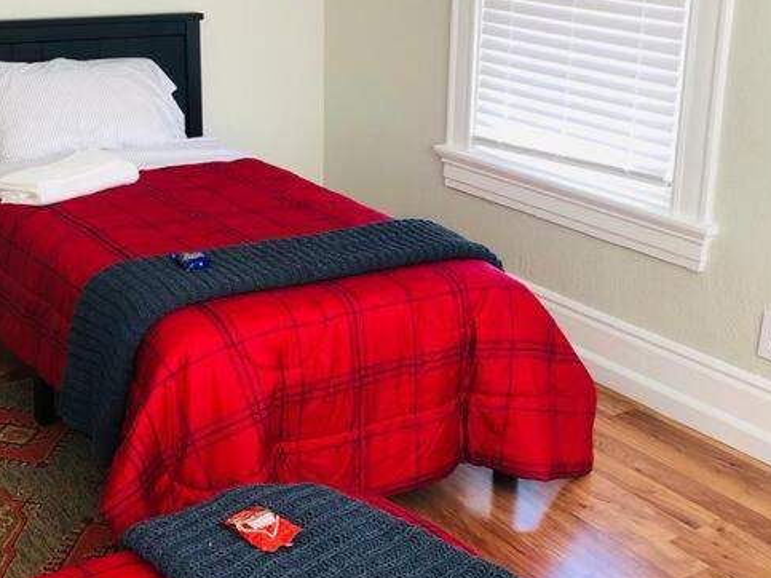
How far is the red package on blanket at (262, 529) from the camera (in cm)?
171.2
